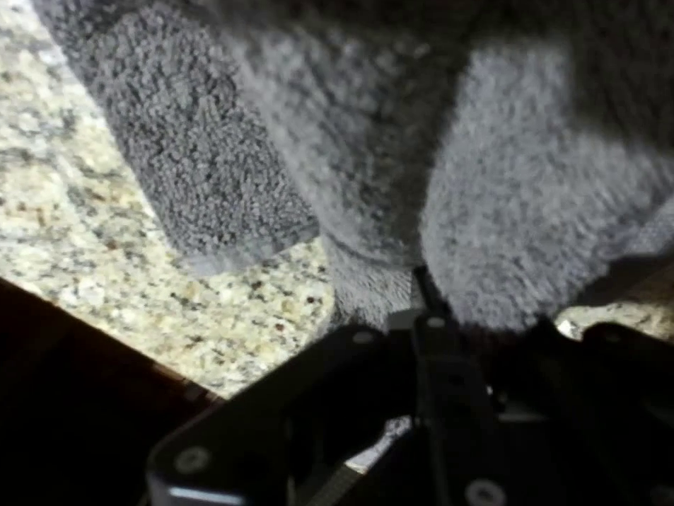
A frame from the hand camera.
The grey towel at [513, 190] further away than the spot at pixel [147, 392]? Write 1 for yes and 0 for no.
0
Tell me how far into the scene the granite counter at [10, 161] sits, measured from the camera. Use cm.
I'd estimate 20.4 centimeters.
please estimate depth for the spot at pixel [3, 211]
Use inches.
8.4 inches from the camera.
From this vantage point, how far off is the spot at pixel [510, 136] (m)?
Roughly 0.109 meters from the viewpoint.
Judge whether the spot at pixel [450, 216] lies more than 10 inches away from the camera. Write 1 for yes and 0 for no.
0
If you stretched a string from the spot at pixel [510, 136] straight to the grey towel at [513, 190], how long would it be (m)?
Close to 0.012 meters.
